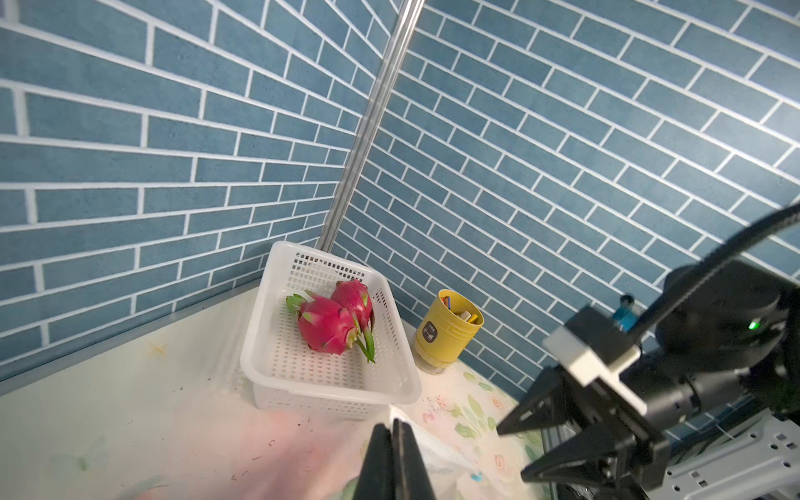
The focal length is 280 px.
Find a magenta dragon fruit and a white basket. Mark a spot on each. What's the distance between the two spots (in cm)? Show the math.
Magenta dragon fruit: pixel (329, 327), depth ≈ 48.3 cm
White basket: pixel (301, 388), depth ≈ 34.5 cm
Difference across the image ≈ 4.2 cm
Depth difference = 48.3 − 34.5 = 13.8 cm
Distance = √(difference across the image² + depth difference²) = √(4.2² + 13.8²) = 14.4 cm
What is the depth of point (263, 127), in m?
0.448
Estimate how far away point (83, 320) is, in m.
0.366
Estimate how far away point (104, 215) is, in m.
0.322
